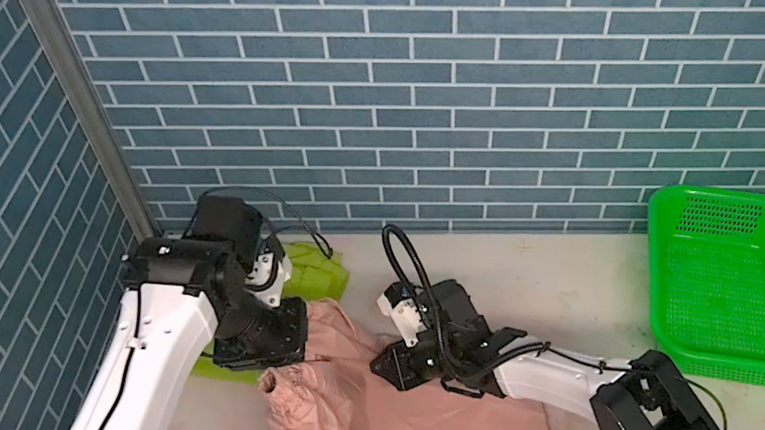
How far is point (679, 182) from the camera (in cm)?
120.5
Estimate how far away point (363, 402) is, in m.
0.997
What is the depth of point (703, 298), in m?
1.151
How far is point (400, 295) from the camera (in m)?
0.953
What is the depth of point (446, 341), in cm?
84.6
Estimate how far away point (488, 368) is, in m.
0.804
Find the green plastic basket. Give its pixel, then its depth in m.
(739, 281), 1.182 m
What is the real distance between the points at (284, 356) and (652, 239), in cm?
66.9
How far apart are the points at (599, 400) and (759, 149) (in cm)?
72.8
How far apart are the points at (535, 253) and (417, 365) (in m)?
0.401
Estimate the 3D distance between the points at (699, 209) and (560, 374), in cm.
64.5
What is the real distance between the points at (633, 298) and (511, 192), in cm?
28.5
